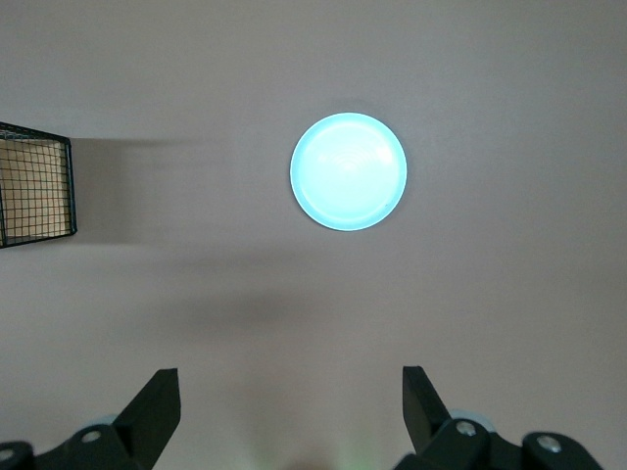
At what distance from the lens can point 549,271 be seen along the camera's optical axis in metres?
0.638

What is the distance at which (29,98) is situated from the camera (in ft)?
1.968

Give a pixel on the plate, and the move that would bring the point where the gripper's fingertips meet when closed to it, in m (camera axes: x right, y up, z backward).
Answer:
(349, 171), offset (0.065, 0.165, -0.452)

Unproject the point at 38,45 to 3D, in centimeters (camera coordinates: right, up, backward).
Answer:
(-43.5, 30.0, -59.0)

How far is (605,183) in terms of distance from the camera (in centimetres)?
61.8

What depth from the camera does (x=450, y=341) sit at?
653 mm

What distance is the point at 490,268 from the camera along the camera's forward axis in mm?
637

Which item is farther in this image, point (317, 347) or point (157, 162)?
point (317, 347)

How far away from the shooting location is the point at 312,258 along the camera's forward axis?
0.635 metres

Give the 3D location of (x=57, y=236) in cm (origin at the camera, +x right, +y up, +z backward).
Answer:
(-41.3, 0.0, -59.9)

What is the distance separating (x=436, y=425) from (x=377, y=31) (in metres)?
0.611

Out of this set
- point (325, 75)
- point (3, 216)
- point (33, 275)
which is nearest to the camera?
point (3, 216)

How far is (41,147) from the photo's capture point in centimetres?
57.7

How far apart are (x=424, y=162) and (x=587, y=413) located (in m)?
0.538

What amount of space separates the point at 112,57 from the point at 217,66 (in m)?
0.166

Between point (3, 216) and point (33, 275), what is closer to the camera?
point (3, 216)

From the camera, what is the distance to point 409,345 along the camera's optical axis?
2.146ft

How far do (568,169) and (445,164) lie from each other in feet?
0.670
